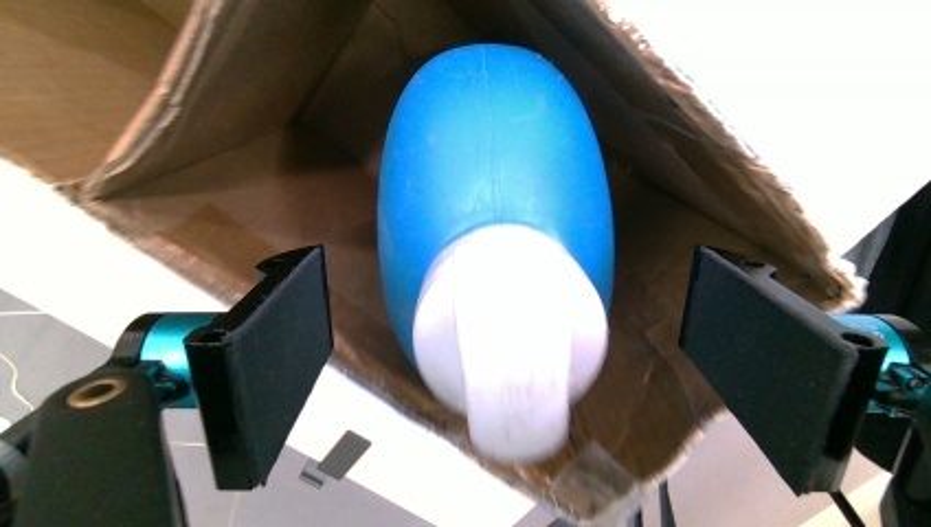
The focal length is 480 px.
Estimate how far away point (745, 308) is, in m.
0.084
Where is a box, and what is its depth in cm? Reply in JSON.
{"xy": [225, 95], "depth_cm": 11.7}
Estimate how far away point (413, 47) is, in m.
0.238
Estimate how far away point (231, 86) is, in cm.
11.8
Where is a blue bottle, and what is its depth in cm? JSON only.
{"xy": [512, 359], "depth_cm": 6.9}
